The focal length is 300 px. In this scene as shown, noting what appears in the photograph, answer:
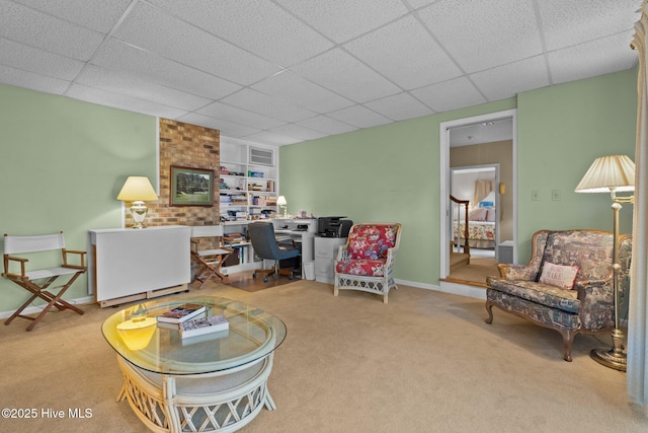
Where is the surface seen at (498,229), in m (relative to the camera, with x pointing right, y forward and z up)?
(3.81, 6.57, -0.29)

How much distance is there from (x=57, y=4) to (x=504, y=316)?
15.0 feet

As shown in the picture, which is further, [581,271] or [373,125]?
[373,125]

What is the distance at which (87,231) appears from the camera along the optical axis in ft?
12.3

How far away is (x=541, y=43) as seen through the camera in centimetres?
245

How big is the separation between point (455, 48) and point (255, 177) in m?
4.24

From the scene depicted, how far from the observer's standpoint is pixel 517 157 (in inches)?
140

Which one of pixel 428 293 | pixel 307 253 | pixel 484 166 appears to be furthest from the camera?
pixel 484 166

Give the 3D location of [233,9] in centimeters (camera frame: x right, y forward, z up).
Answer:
(-61, 204, 140)

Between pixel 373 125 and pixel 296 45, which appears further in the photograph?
pixel 373 125

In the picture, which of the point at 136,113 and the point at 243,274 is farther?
the point at 243,274

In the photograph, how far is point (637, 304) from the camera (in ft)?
5.63

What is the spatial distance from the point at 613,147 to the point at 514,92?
112cm

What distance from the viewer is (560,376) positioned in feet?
6.71

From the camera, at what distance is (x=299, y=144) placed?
6.00 metres

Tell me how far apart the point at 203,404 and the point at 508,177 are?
7.47 meters

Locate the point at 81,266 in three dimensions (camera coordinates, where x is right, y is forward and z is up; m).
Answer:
(-2.68, 3.33, -0.55)

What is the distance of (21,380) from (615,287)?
431cm

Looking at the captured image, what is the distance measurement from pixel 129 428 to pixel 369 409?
1.27 m

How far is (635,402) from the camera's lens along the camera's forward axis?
1749mm

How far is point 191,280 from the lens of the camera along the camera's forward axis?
15.4 feet

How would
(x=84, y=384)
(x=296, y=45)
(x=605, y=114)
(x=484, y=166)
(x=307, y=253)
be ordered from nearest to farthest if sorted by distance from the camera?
1. (x=84, y=384)
2. (x=296, y=45)
3. (x=605, y=114)
4. (x=307, y=253)
5. (x=484, y=166)

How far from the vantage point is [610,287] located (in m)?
2.38
